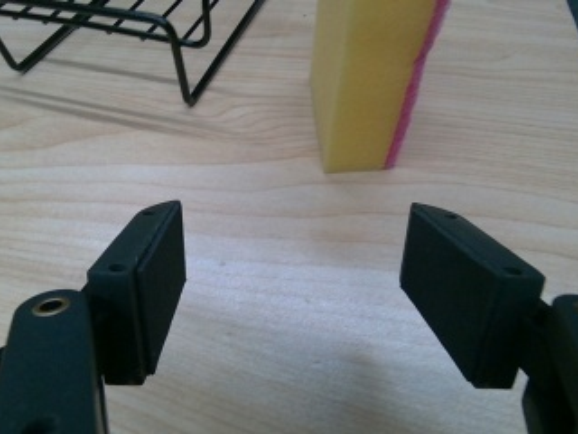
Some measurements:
Operator: In this image, which is closer: the sponge at (371, 82) or pixel (194, 194)?
Robot: sponge at (371, 82)
Operator: In this image, which is closer: pixel (492, 219) or pixel (284, 102)?
Robot: pixel (492, 219)
Operator: In this image, which is closer: pixel (214, 109) or pixel (551, 250)?
Robot: pixel (551, 250)
Operator: Does pixel (259, 317) sit beyond the 20 centimetres mark from the camera?
Robot: No
Operator: Need depth of pixel (279, 277) from the camera. Give it in cm. A rough figure will do. Number only.
Robot: 14
